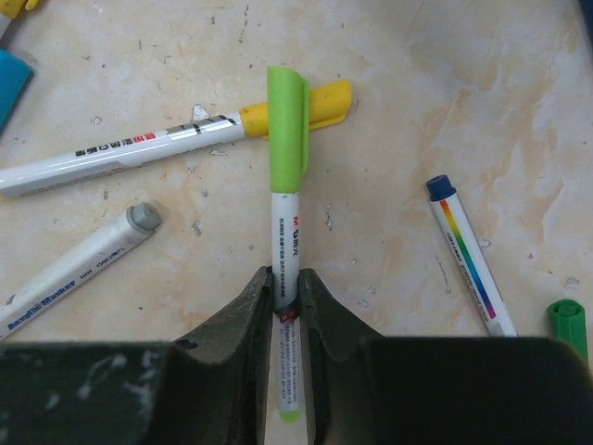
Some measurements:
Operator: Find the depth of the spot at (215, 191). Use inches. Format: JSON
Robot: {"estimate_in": 5.7}
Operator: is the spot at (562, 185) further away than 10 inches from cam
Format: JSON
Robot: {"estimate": false}
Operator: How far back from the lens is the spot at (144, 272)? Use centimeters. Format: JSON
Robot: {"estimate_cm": 14.9}
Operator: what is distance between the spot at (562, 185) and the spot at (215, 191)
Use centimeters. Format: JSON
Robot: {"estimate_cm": 14.8}
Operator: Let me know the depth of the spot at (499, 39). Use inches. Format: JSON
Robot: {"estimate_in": 5.7}
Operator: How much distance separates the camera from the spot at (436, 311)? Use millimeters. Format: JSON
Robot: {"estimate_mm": 160}
